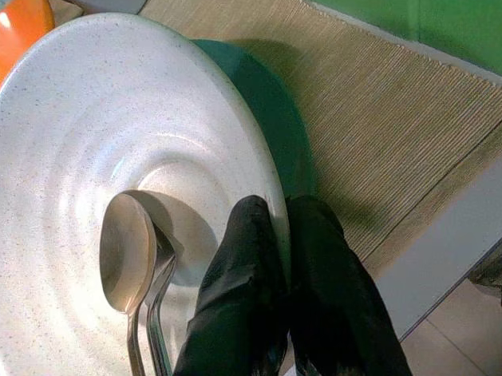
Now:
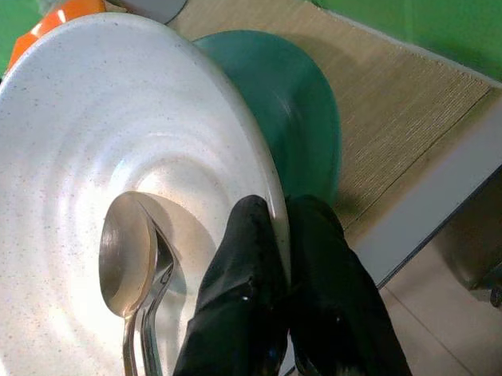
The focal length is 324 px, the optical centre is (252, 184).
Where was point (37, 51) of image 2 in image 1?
moved
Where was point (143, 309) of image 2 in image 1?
moved
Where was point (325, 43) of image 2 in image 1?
[309, 43]
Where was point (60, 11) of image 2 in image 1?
[2, 12]
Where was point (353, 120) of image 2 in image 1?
[347, 140]
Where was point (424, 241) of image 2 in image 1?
[442, 297]
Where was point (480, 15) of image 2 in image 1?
out of view
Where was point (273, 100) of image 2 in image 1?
hidden
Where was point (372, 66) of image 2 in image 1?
[368, 71]
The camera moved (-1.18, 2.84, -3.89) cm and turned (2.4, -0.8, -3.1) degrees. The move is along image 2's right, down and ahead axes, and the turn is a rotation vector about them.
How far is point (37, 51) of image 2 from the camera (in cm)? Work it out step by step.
Same point in image 1: it moved, so can't triangulate
Depth by eye ≈ 12.1 cm
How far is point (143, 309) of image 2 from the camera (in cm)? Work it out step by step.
Same point in image 1: it moved, so can't triangulate
Depth by eye ≈ 14.2 cm
